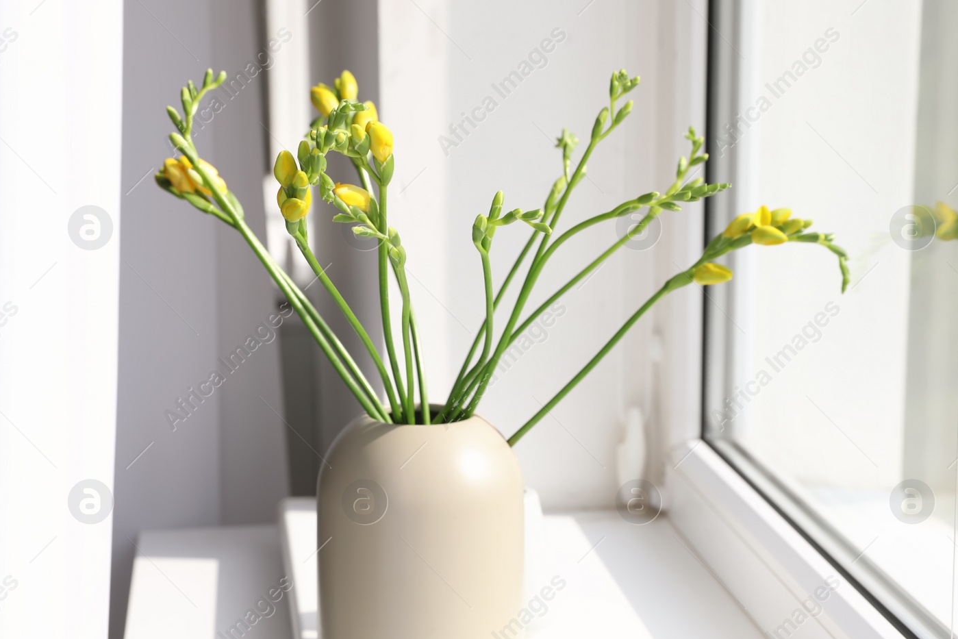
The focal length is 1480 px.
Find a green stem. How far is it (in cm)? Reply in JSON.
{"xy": [284, 286], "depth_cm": 98.1}
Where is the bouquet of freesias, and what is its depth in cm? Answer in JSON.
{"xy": [370, 217], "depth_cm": 94.8}
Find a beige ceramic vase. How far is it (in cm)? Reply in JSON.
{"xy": [420, 558], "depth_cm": 94.8}
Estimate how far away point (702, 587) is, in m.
1.218
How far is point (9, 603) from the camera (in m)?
0.739
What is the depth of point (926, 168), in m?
0.959
